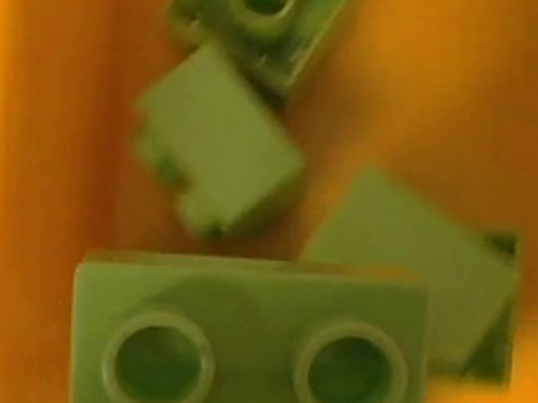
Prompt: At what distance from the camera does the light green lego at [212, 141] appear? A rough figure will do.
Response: That's 18 centimetres.

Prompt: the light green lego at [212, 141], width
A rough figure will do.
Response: It's about 3 centimetres across.

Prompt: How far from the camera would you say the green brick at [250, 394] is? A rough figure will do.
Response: Looks like 8 centimetres.

